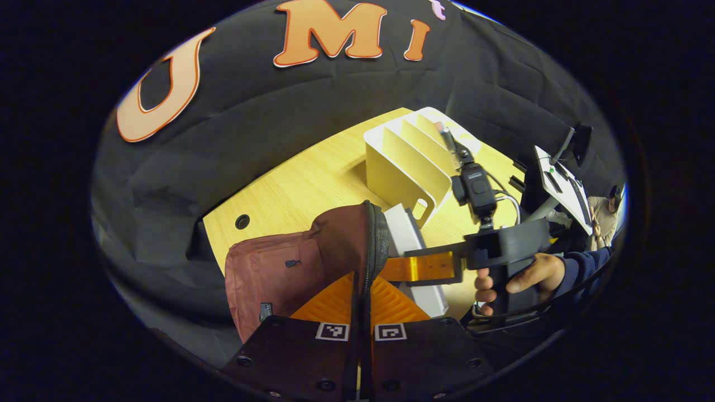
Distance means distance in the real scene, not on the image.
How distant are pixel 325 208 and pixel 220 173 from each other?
1.132 ft

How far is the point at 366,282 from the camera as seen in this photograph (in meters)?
0.118

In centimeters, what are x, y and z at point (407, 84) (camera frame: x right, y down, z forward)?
(24.2, -63.5, 63.8)

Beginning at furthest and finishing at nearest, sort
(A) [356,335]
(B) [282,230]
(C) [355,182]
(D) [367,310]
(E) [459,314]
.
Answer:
(C) [355,182], (B) [282,230], (E) [459,314], (D) [367,310], (A) [356,335]

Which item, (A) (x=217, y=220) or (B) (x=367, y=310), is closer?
(B) (x=367, y=310)

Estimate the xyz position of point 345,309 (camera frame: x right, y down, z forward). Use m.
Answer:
(-0.006, 0.070, 0.087)

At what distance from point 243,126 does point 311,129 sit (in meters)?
0.256

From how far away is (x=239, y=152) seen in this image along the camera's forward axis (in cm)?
41.0

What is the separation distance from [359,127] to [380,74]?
0.977ft

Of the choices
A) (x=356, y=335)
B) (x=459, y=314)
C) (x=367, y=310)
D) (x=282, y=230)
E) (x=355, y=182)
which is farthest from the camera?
(x=355, y=182)

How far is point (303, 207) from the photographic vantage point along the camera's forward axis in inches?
19.40

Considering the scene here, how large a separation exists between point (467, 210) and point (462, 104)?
3.110 ft

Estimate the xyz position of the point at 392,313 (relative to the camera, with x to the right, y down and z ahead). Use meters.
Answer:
(0.021, 0.071, 0.082)

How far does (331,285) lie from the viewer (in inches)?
4.54

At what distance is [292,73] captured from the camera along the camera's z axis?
312 mm

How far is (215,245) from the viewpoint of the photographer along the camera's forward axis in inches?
16.18

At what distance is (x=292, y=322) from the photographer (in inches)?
2.55

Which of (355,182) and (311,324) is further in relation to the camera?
(355,182)

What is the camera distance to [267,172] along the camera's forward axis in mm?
575

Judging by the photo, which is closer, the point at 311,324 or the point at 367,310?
the point at 311,324

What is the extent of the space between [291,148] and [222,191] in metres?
0.292

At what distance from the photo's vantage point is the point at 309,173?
1.882ft

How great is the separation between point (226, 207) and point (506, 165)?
1141 mm
